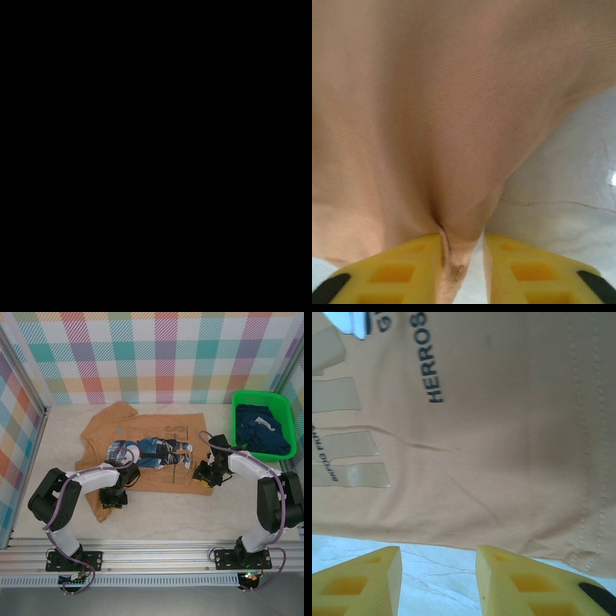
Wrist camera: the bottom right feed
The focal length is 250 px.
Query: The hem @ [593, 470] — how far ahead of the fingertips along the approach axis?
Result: About 2.1 centimetres, forward only.
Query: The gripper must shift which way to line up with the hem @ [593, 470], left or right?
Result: Right.
